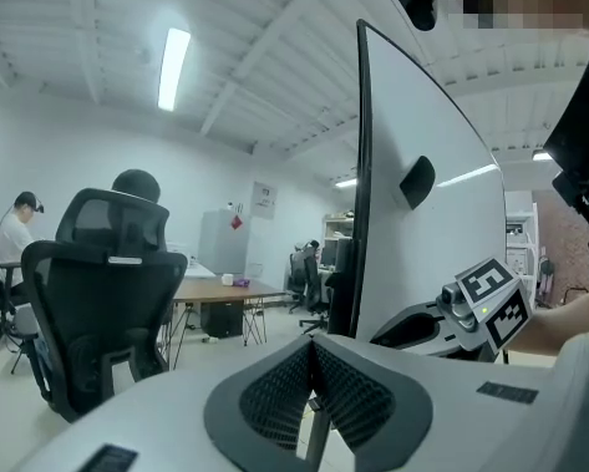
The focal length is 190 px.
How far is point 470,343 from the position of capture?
12.0 centimetres

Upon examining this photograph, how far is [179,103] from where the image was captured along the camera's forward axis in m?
2.187

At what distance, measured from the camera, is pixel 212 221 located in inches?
98.08

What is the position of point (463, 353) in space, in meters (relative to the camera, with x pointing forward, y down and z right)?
(0.129, 0.123, 0.172)

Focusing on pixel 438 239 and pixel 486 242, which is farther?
pixel 486 242

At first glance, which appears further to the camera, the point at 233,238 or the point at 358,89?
the point at 233,238

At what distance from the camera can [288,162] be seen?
11.862ft

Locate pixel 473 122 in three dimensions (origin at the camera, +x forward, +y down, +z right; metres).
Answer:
(1.613, -1.537, 2.339)

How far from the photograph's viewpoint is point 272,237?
3.446m

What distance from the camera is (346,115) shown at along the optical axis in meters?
2.267

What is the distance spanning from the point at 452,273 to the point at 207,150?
341.5 centimetres

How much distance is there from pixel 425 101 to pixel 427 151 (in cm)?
17.4

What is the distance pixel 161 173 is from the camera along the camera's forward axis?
8.003 feet

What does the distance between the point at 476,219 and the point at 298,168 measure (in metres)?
3.596

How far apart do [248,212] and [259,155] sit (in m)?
1.084

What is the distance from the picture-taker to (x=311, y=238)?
3967mm

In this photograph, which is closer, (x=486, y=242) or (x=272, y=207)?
(x=486, y=242)

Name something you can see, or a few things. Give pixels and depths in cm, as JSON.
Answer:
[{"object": "whiteboard", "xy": [416, 249], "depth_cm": 31.5}]
